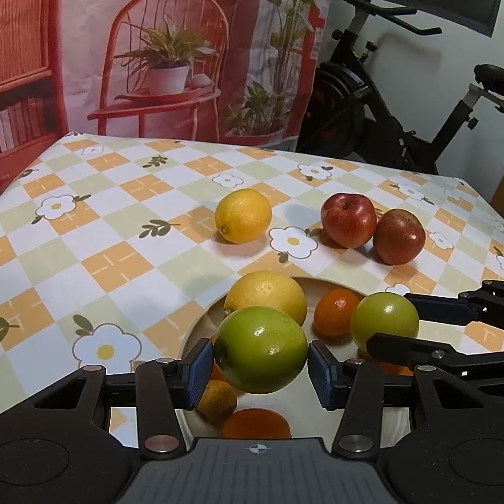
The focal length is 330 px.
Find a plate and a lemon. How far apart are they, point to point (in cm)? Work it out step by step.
Plate: at (398, 420), depth ≈ 21.1 cm
Lemon: at (266, 293), depth ≈ 22.9 cm
Gap across the image ≈ 13.8 cm
Depth gap = 22.9 - 21.1 = 1.8 cm
Distance = sqrt(gap across the image^2 + depth gap^2) = sqrt(13.8^2 + 1.8^2) = 13.9 cm
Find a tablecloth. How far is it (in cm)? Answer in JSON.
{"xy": [89, 257], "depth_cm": 30.3}
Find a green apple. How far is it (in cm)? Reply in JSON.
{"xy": [261, 350], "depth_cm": 13.8}
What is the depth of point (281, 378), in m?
0.14
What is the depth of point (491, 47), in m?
0.91
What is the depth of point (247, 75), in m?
1.00
